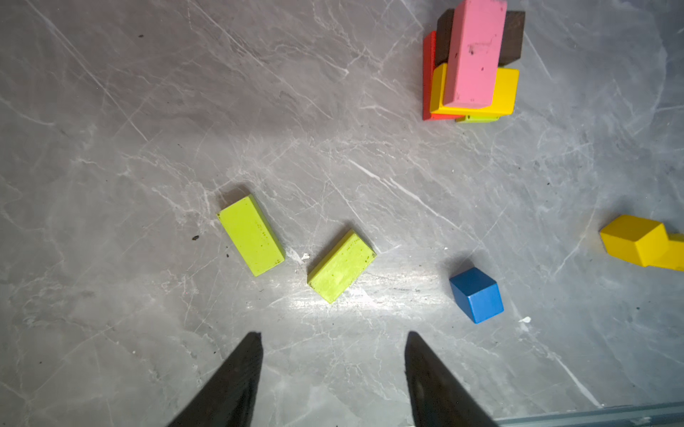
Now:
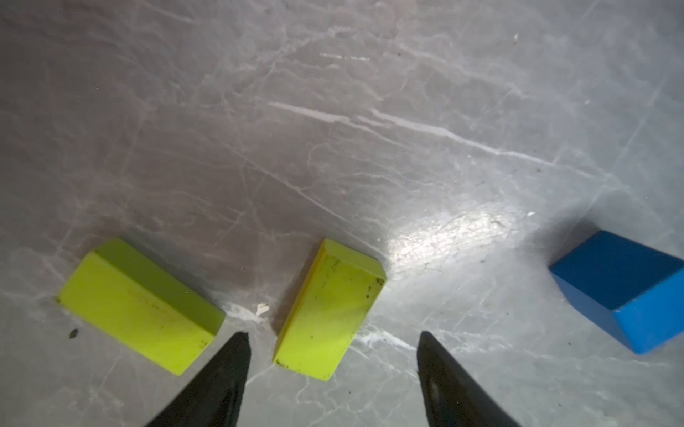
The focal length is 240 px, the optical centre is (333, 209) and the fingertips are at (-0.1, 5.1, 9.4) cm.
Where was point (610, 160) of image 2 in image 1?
[482, 234]
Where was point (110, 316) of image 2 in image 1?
[239, 232]
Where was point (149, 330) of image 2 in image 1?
[253, 245]
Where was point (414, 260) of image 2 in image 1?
[389, 254]
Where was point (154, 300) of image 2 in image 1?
[264, 230]
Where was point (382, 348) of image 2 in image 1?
[359, 300]
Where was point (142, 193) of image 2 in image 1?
[274, 177]
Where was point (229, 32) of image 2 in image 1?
[343, 127]
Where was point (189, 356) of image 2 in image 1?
[266, 266]
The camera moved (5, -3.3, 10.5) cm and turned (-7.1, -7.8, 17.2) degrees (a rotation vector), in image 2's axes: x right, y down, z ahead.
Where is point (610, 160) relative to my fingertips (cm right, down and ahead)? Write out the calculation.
In image 1: (482, 234)
Lens distortion: small
Without the rotation = (482, 234) rotated by (7.1, 7.8, -17.2) degrees = (529, 150)
Disparity in x = 529 - 610 = -81 px
Pixels from centre = 529 - 333 = 196 px
Depth = (focal length × move right - pixels from centre × move ahead) / disparity = (240 × 5 - 196 × 10.5) / (-81) = (1200 - 2058) / (-81) = -858 / (-81) = 10.6 cm
Right of the camera ≈ 12.3 cm
Down from the camera ≈ -2.0 cm
Offset = (right, down, depth) - fingertips = (12.3, -2.0, 10.6) - (-0.1, 5.1, 9.4) = (12.4, -7.1, 1.2) cm
Between the fingers? no
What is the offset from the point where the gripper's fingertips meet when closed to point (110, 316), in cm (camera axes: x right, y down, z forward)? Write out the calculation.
In image 1: (239, 232)
Lens distortion: small
Without the rotation = (239, 232) rotated by (7.1, 7.8, -17.2) degrees = (281, 223)
Disparity in x = 281 - 110 = 171 px
Pixels from centre = 281 - 333 = -52 px
Depth = (focal length × move right - pixels from centre × move ahead) / disparity = (240 × 5 - (-52) × 10.5) / 171 = (1200 - (-546)) / 171 = 1746 / 171 = 10.2 cm
Right of the camera ≈ -9.4 cm
Down from the camera ≈ 4.3 cm
Offset = (right, down, depth) - fingertips = (-9.4, 4.3, 10.2) - (-0.1, 5.1, 9.4) = (-9.3, -0.8, 0.8) cm
Between the fingers? no
